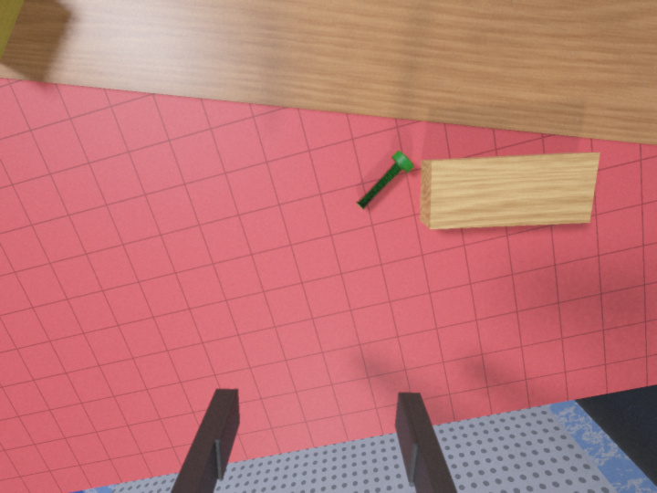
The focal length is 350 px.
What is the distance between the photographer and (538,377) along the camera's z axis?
205mm

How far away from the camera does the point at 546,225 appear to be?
0.595 feet

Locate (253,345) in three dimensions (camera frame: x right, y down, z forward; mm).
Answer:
(-45, 59, 205)

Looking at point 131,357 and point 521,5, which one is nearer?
point 521,5

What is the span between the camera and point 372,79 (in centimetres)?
16.5

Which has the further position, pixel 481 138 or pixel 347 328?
pixel 347 328

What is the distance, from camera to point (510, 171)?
154 millimetres

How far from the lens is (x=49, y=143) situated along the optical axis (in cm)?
17.9

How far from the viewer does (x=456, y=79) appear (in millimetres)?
163

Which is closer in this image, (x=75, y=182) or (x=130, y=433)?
(x=75, y=182)

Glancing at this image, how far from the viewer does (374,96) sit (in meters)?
0.166

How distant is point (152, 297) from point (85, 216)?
5.6 cm

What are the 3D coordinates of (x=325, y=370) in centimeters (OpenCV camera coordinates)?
(-0.2, 7.4, 20.8)

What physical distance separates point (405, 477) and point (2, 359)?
1.896ft

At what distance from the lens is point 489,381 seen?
8.13 inches

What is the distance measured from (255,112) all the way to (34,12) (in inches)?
4.34

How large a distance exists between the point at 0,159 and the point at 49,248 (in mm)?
51
